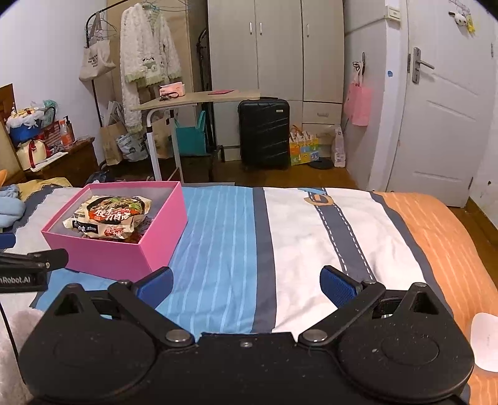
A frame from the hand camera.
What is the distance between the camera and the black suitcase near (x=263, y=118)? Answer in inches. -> 57.9 inches.
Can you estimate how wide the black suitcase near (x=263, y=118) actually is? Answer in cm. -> Somewhere near 34.7 centimeters.
